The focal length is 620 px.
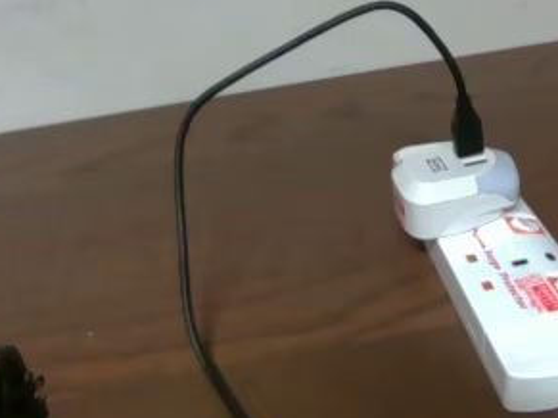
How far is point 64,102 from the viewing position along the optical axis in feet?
2.009

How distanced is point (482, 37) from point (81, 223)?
41.7cm

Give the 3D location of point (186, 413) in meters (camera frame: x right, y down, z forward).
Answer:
(-0.043, 0.097, 0.308)

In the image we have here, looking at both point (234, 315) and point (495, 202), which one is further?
point (234, 315)

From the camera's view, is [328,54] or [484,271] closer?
[484,271]

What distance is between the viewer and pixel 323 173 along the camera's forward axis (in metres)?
0.469

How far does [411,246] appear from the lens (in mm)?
382

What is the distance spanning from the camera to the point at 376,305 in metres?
0.345

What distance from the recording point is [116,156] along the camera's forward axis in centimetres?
54.9

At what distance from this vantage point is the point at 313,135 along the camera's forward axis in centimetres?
52.5

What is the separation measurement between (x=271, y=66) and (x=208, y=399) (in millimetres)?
379

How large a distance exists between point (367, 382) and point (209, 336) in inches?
3.67

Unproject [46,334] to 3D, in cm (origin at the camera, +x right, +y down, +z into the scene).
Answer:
(-13.2, 7.2, 37.5)

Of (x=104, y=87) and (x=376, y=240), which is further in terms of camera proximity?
(x=104, y=87)

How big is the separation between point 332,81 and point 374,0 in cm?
8.8

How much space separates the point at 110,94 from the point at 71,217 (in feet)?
0.578

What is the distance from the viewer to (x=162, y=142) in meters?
0.556

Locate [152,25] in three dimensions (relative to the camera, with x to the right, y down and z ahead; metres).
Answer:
(-0.115, -0.169, 0.576)

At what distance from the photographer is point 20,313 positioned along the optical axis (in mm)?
395

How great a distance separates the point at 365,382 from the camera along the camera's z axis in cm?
30.4

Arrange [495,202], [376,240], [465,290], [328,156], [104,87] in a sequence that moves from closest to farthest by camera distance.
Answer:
[465,290] < [495,202] < [376,240] < [328,156] < [104,87]

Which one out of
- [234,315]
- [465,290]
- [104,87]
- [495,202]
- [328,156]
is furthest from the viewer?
[104,87]

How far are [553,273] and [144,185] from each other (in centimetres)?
31.5
